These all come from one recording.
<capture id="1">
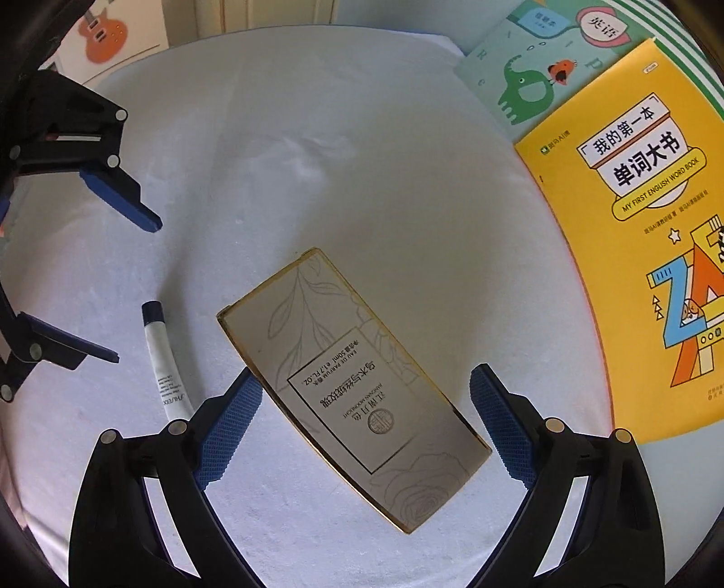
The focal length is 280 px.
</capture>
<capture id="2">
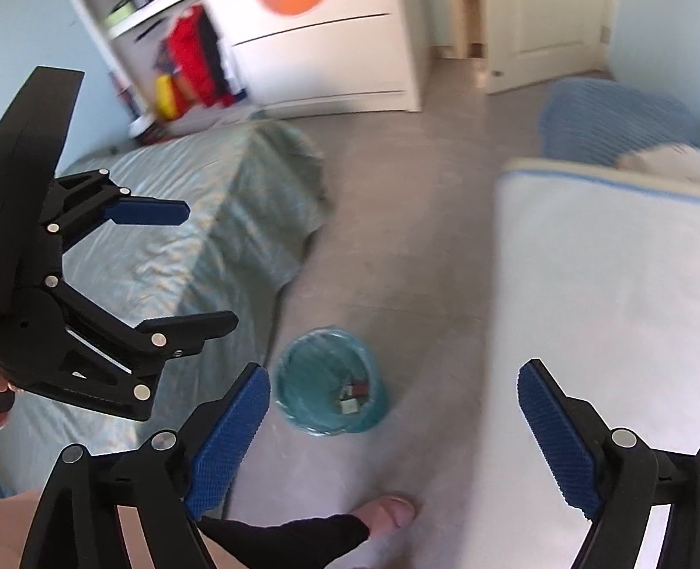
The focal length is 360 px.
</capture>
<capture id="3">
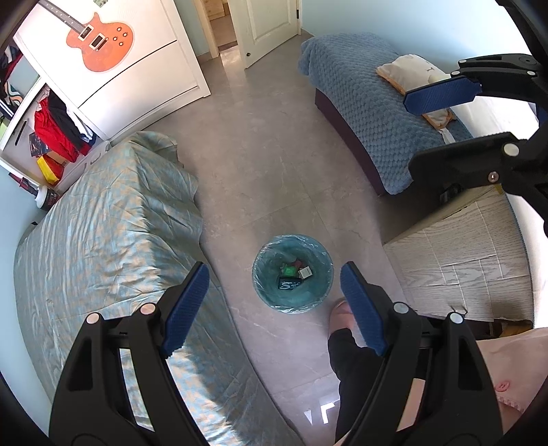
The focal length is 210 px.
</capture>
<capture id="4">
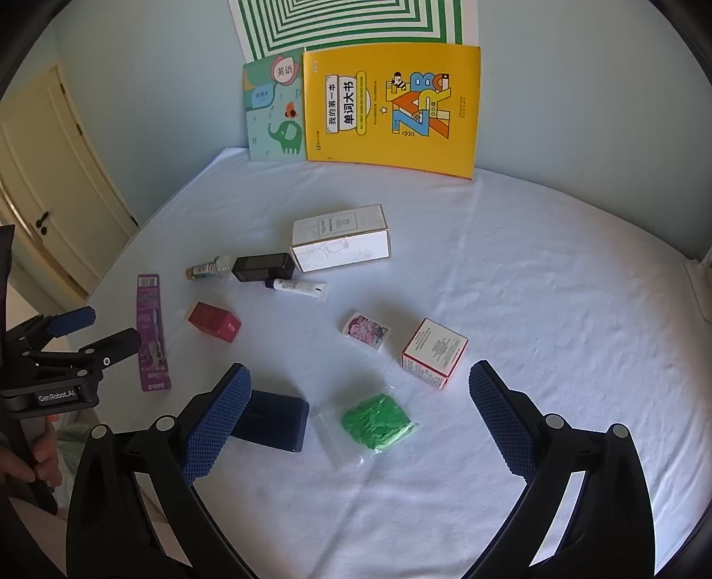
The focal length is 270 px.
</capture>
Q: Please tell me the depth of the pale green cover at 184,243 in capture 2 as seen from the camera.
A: ~80.1 centimeters
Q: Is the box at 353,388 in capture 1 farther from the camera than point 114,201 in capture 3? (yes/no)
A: no
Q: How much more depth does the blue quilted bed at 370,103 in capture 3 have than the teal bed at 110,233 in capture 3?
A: ~13.6 centimeters
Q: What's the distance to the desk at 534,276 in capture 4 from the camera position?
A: ~28.5 centimeters
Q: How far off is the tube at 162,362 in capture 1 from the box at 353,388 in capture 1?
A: ~10.6 centimeters
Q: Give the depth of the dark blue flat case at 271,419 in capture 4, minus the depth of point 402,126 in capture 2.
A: -124.8 centimeters
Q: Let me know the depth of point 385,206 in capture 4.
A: ~39.0 centimeters
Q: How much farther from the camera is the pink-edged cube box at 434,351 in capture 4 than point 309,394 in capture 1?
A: 12.4 centimeters
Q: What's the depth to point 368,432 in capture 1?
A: ~8.6 centimeters
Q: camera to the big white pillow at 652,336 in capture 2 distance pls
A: ~18.6 centimeters
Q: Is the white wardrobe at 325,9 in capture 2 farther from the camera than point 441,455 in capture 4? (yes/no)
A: yes
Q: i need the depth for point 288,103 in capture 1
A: ~20.2 centimeters
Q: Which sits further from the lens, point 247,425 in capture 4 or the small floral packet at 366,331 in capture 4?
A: the small floral packet at 366,331 in capture 4
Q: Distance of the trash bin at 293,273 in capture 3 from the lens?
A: ~81.2 centimeters
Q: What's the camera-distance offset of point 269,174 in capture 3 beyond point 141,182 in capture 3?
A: ~43.6 centimeters
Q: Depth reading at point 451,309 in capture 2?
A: ~101.4 centimeters
